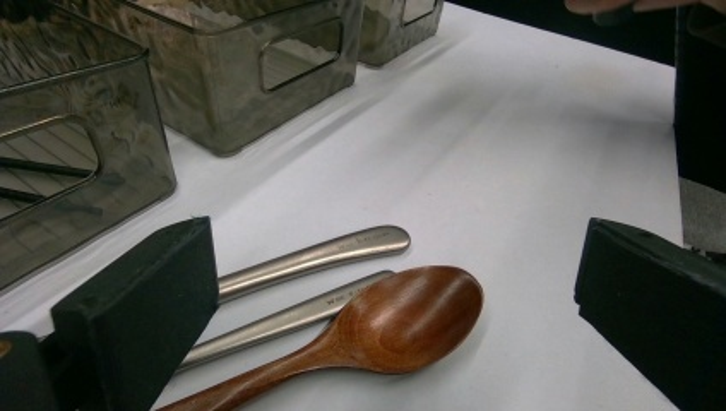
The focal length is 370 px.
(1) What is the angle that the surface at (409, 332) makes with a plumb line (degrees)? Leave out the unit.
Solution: 71
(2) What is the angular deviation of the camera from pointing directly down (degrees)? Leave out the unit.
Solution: 46
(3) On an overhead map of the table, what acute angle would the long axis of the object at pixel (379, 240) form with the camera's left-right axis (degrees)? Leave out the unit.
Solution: 24
